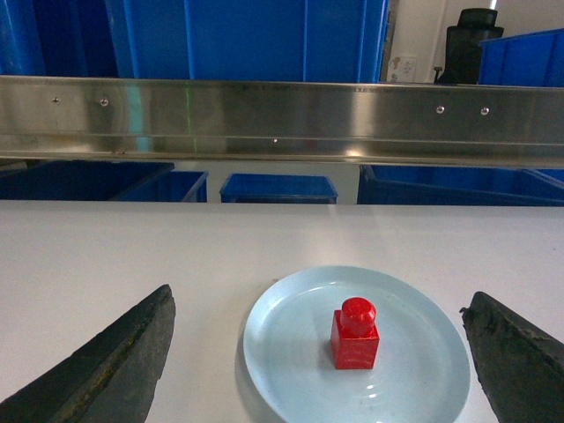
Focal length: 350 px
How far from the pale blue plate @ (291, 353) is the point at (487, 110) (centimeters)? 39.0 cm
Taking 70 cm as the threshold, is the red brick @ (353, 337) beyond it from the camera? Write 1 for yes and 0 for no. 0
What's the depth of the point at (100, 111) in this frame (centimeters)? 44.0 cm
